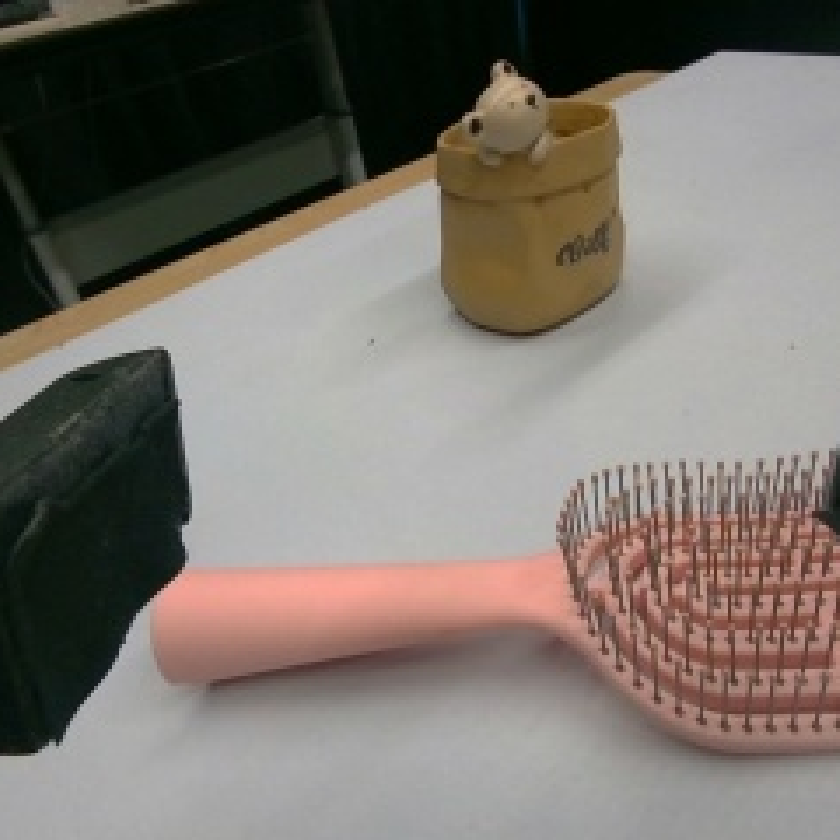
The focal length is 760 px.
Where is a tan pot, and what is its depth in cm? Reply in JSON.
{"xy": [530, 218], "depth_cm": 29.7}
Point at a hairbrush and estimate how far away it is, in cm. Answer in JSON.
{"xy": [628, 614], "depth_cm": 18.1}
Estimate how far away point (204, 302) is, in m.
0.411
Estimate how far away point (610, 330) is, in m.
0.320
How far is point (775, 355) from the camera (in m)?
0.288
